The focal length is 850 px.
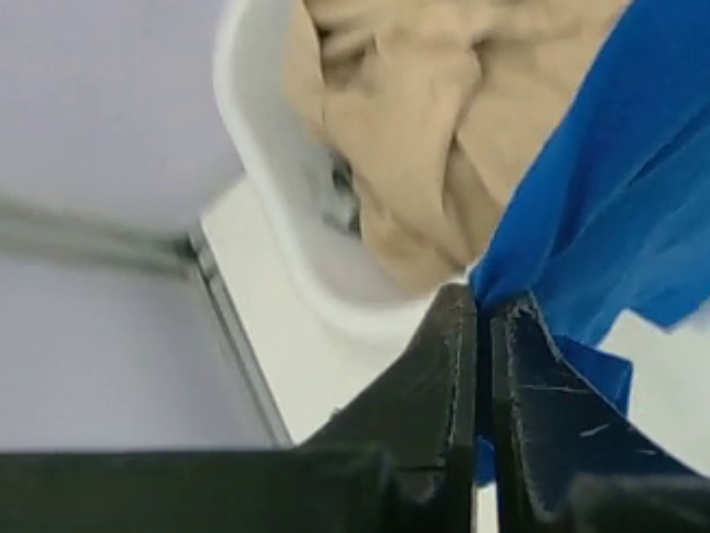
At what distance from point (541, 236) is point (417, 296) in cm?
38.0

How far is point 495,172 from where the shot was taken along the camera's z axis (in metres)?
0.475

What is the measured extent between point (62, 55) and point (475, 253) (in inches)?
12.21

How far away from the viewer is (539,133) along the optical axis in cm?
47.1

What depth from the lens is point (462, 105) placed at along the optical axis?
479 mm

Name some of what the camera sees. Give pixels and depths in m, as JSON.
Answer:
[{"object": "white plastic laundry basket", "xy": [266, 44], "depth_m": 0.562}]

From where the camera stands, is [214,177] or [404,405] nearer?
[404,405]

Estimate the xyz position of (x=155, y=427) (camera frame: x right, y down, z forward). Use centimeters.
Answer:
(-14.6, 11.9, 67.4)

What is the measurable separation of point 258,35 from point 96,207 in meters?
0.244

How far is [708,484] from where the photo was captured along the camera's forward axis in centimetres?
3.3

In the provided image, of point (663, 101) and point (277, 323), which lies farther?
point (277, 323)

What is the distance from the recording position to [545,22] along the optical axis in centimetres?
47.3

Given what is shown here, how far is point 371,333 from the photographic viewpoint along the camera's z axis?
458 millimetres

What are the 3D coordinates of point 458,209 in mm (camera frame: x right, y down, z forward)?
(61, -33, 496)

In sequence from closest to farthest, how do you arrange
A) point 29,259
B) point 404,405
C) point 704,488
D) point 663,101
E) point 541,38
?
1. point 704,488
2. point 404,405
3. point 663,101
4. point 541,38
5. point 29,259

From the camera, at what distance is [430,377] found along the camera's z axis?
0.101 meters

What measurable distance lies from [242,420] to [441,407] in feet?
2.121

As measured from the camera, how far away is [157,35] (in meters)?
0.608
